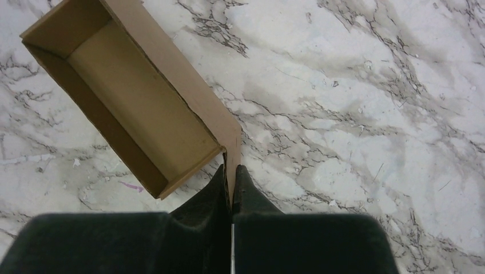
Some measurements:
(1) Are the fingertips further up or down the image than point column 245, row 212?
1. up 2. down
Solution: 1.
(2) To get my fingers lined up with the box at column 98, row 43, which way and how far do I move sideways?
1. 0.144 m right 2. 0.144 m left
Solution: 2.
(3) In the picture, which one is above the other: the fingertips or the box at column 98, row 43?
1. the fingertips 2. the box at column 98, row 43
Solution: 2.
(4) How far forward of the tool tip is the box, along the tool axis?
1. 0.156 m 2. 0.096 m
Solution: 1.
